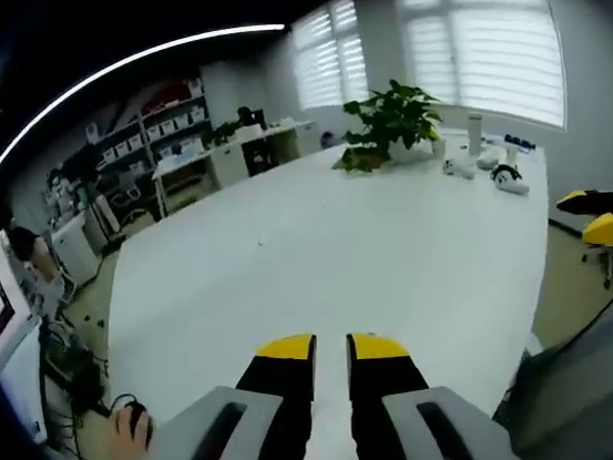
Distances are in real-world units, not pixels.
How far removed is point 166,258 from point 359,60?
3.35 m

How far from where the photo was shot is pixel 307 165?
44.95 inches

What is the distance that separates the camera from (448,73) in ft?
5.61

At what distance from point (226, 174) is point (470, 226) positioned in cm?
291.4

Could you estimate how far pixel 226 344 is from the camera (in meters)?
0.35

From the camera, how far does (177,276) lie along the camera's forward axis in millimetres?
547

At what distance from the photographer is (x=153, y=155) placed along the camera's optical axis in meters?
4.00

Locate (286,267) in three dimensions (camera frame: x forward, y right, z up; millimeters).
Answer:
(499, -43, -81)

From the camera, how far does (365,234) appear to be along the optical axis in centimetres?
54.4

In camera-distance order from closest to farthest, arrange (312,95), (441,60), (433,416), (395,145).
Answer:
1. (433,416)
2. (395,145)
3. (441,60)
4. (312,95)

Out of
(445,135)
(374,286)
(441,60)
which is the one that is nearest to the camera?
(374,286)

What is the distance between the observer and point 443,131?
1506mm

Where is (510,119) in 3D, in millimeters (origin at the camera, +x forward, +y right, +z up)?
(1387, 1894, 1069)

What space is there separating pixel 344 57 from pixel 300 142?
1.52m

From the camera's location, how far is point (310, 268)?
1.573 feet

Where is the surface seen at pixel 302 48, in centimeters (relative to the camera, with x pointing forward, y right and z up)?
(335.3, -16.6, 332.5)

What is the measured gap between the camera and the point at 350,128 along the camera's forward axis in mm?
3403

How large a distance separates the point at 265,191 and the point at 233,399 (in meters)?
0.92

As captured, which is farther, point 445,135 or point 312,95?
point 312,95

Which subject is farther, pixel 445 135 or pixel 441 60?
pixel 441 60

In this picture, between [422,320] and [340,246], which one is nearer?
[422,320]

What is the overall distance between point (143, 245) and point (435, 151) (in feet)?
4.33

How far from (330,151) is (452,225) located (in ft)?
3.20
